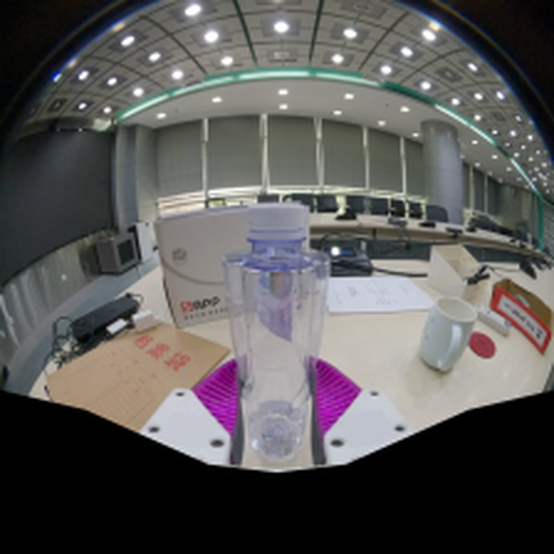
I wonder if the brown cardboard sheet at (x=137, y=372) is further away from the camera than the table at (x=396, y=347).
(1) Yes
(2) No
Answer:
(2)
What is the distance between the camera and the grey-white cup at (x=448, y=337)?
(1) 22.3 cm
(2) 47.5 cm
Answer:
(1)
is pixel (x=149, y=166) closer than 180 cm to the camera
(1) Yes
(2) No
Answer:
(2)
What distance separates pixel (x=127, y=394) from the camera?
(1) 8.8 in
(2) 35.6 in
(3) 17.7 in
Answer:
(1)
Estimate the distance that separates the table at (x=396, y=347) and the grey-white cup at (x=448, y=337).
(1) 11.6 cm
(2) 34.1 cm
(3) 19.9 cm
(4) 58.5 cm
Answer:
(1)
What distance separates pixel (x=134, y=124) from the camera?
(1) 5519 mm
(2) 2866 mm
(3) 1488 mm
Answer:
(2)
